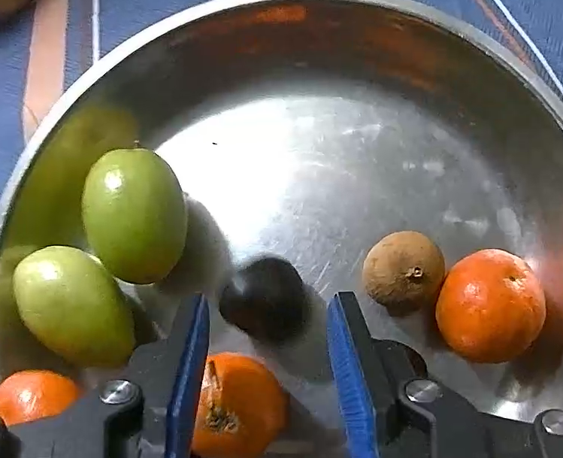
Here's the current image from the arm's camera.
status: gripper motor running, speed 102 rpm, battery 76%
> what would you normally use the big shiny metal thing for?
holding or serving food
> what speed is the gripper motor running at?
the gripper motor is running at 102 rpm.
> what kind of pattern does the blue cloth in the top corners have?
it has stripes, including white and orangey-brown ones.
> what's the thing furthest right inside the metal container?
an orange citrus fruit
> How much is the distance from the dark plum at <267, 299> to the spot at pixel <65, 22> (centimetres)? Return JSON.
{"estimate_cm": 20.0}
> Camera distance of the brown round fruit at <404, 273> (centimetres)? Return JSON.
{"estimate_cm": 13.5}
